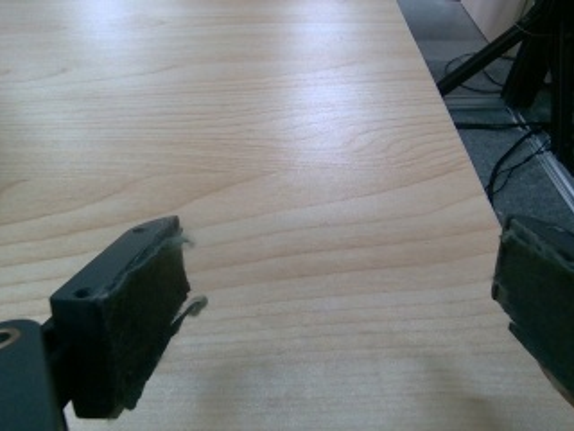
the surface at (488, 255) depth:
14 cm.
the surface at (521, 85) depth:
128 cm.
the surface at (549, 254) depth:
7 cm.
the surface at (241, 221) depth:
15 cm.
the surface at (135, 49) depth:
25 cm.
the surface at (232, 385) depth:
11 cm.
